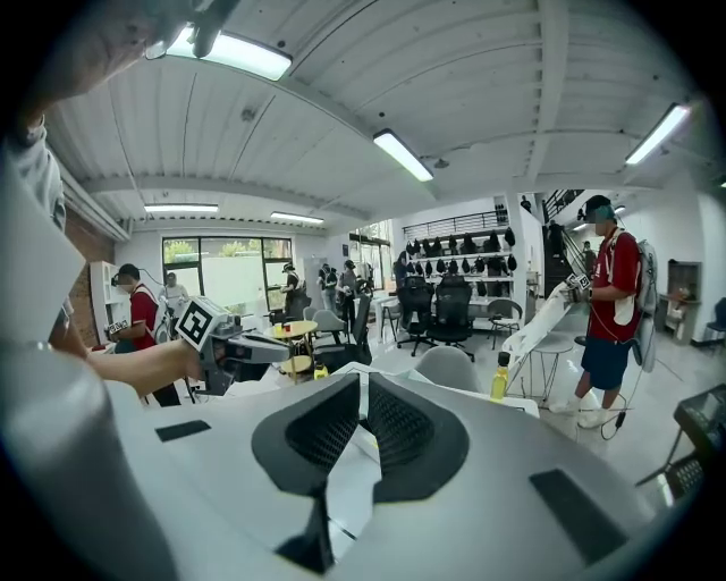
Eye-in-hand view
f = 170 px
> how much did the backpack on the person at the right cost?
i can't tell its price from the photo.
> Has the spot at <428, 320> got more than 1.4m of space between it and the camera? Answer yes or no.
Yes
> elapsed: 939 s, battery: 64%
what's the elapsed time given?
939 s
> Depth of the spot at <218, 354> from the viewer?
0.21m
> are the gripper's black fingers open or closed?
slightly open
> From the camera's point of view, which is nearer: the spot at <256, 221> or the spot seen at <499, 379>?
The spot seen at <499, 379>
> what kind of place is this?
it's a bright indoor room with a white ceiling, tables, chairs and several people around.
